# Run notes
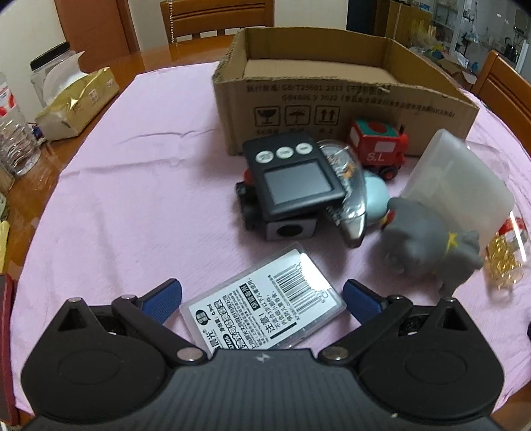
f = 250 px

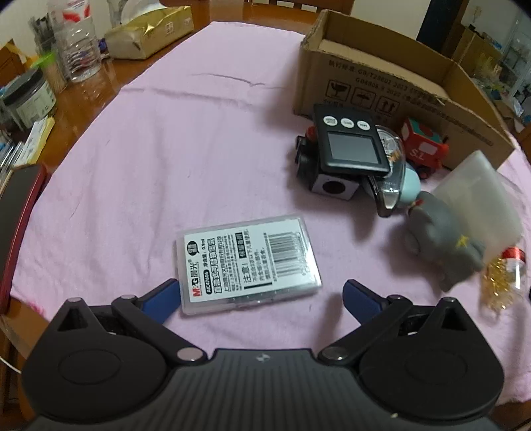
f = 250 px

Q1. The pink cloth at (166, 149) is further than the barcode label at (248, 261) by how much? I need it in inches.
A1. 1.9in

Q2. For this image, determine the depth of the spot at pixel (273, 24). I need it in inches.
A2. 14.9in

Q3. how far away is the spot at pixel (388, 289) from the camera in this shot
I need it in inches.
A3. 6.3in

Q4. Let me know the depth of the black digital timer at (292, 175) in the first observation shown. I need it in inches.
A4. 6.0in

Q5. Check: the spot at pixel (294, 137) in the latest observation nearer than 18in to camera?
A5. yes

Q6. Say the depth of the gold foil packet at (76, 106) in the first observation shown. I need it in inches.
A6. 10.2in

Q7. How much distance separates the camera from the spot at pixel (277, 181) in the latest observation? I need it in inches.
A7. 7.6in

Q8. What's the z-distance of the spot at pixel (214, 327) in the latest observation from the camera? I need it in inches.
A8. 5.6in

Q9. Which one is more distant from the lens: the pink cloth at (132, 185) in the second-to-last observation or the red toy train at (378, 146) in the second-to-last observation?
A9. the pink cloth

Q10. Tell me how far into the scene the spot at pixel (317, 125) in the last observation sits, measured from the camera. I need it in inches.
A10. 6.7in

